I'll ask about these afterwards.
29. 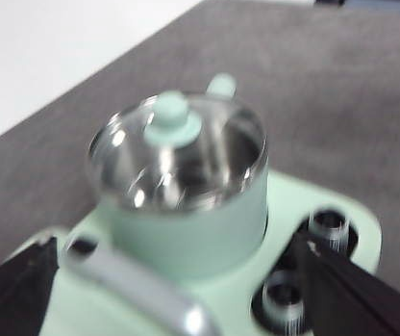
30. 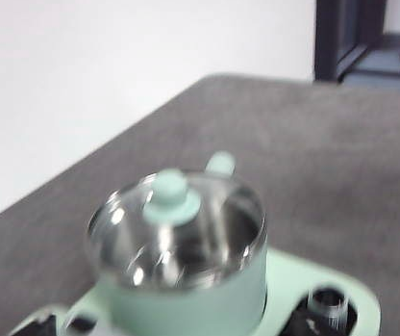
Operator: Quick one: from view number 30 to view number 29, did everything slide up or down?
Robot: up
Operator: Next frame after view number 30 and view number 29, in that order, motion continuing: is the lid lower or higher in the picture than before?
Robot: higher
